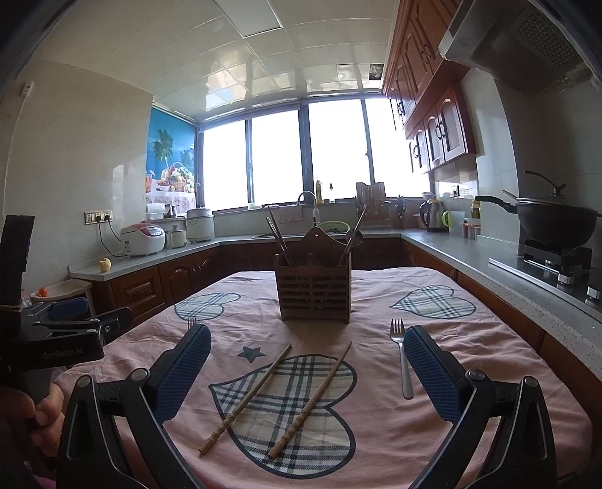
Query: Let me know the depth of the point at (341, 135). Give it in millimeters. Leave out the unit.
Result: 2205
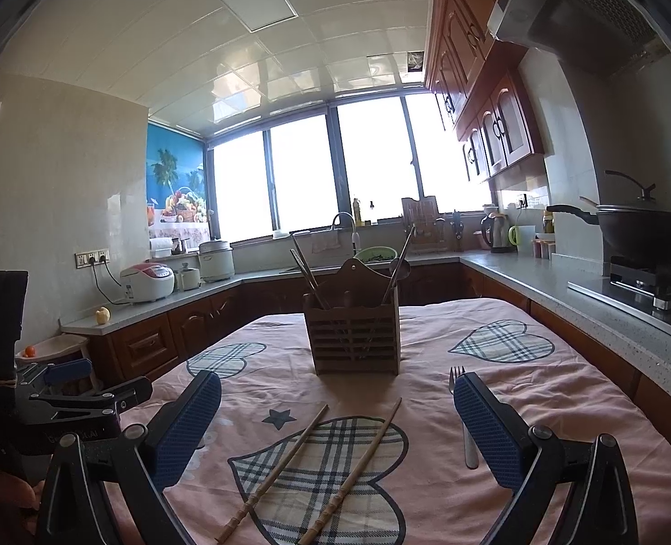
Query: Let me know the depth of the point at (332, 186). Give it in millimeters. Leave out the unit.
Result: 2410
